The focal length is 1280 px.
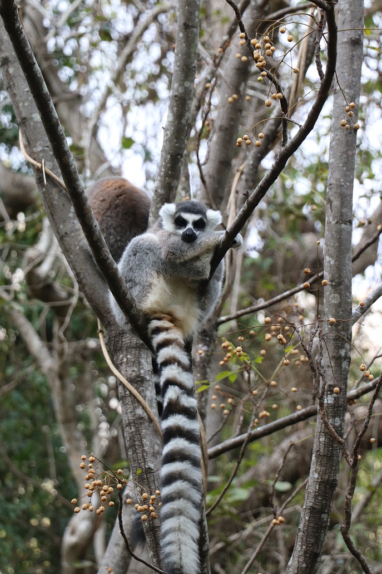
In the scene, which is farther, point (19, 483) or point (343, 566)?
point (19, 483)

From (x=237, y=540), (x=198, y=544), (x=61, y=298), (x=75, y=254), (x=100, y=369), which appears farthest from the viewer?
(x=100, y=369)

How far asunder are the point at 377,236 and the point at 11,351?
12.8 meters

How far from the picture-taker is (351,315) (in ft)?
19.6

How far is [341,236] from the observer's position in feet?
19.7

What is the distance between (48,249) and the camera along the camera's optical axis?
16.1 m

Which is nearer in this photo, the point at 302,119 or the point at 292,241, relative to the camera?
the point at 302,119

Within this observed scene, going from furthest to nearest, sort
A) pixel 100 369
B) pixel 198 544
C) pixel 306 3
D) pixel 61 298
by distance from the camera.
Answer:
pixel 100 369 → pixel 61 298 → pixel 306 3 → pixel 198 544

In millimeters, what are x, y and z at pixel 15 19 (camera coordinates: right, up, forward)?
(-638, 973, 4653)

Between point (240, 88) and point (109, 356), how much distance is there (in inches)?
123

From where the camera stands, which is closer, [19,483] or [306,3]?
[306,3]

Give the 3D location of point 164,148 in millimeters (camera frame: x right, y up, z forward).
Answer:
(-153, 791, 7311)

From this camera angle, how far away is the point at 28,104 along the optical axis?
709 centimetres

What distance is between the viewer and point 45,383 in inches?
778

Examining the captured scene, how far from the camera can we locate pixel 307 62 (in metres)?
9.08

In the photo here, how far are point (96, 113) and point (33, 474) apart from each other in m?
6.61

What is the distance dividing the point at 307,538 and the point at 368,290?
7169mm

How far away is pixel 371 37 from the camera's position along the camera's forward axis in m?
14.7

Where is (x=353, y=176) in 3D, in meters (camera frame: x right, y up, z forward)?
(0.79, 0.54, 6.23)

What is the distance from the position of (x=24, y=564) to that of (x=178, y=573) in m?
14.6

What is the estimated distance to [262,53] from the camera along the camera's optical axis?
6.27 m

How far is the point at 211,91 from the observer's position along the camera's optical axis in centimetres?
794

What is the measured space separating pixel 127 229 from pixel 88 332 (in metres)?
8.62
